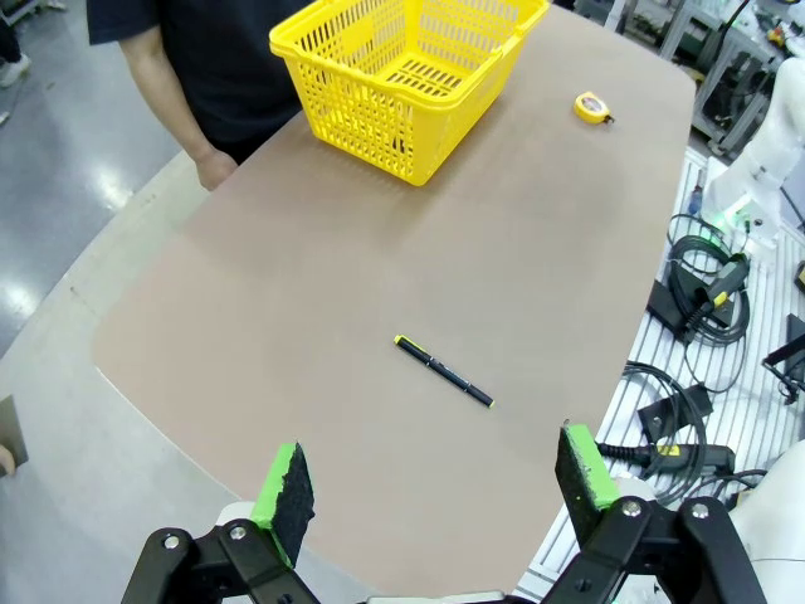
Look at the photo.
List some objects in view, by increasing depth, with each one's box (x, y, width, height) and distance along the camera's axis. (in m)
- yellow plastic basket: [270, 0, 278, 185]; 0.433 m
- black pen: [394, 335, 100, 73]; 0.511 m
- yellow tape measure: [574, 92, 40, 31]; 0.698 m

